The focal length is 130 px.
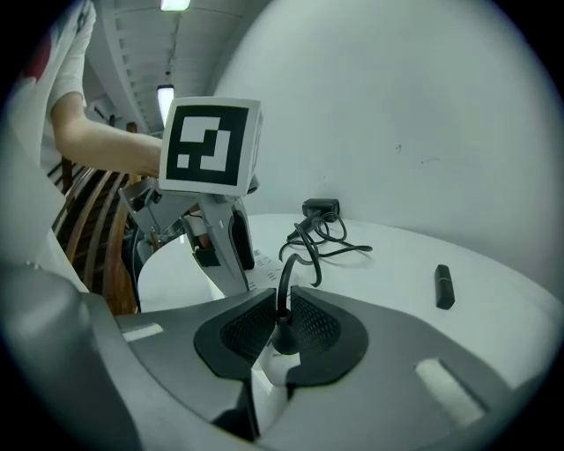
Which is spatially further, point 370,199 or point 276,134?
point 276,134

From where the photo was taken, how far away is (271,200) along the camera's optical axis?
74.9cm

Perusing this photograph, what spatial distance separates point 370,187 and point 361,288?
29.0cm

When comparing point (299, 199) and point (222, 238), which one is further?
point (299, 199)

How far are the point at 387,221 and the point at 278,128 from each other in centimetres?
58.4

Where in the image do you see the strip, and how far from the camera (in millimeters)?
(263, 273), 179 millimeters

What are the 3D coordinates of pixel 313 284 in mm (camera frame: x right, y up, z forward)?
(41, -87, 174)

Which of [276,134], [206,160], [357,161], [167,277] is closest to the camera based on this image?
[206,160]

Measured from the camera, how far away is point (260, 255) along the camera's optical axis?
0.755 feet

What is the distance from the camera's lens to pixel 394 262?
0.18 meters

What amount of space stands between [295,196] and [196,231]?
0.50 m

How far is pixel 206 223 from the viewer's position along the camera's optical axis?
0.351ft

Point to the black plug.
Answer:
[285, 336]

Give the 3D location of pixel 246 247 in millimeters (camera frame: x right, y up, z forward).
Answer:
(-53, -34, 180)

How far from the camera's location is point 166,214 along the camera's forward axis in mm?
96

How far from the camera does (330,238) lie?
0.29 m

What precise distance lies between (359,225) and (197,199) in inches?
15.23

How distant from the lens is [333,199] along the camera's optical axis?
1.344ft

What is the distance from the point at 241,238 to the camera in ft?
0.58
